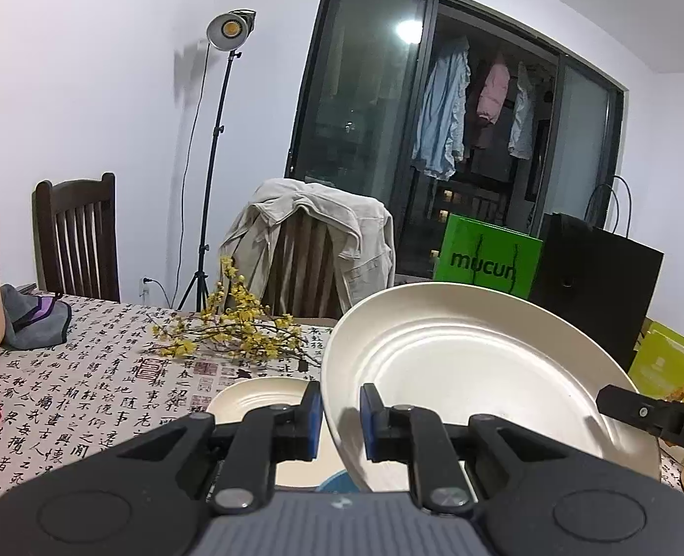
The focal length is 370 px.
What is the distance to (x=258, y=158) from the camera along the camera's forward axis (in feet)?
5.985

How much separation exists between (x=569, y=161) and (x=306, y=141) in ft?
6.304

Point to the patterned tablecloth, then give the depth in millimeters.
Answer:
(101, 391), 411 millimeters

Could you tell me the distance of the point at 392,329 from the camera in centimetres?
21.3

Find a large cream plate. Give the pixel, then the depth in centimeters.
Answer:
[475,366], 20.9 centimeters

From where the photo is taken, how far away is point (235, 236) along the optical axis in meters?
1.275

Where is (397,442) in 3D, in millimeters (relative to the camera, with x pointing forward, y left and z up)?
(96, -16, -46)

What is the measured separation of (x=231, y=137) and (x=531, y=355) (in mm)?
1797

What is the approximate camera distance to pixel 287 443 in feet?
0.296

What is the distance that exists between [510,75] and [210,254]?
2755 millimetres

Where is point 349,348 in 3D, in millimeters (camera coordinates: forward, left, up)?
(185, -4, -36)

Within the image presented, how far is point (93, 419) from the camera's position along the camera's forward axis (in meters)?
0.354

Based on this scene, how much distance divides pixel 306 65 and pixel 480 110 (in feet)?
4.769

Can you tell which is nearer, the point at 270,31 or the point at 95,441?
the point at 95,441

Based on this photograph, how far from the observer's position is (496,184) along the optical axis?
12.870ft

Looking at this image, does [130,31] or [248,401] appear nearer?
[248,401]

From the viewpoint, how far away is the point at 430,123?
8.674 feet

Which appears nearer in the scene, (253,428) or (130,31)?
(253,428)

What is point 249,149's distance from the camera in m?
1.778
